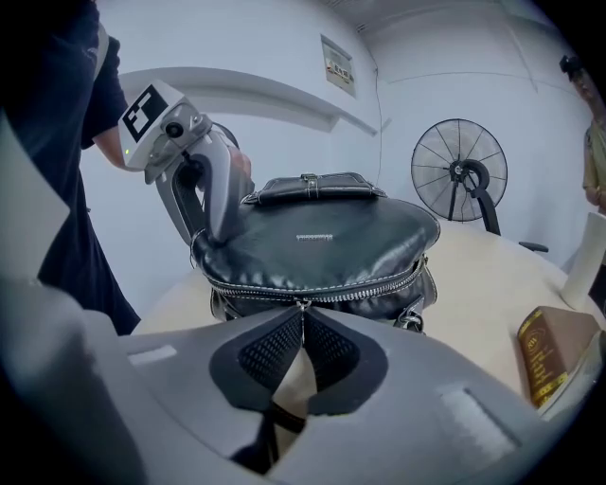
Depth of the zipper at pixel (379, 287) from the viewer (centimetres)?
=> 10.4 centimetres.
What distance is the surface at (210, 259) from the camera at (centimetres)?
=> About 11.1 centimetres from the camera.
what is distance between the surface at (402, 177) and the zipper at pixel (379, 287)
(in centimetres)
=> I'd say 154.1 centimetres.
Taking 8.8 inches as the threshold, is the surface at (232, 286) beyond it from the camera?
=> No.
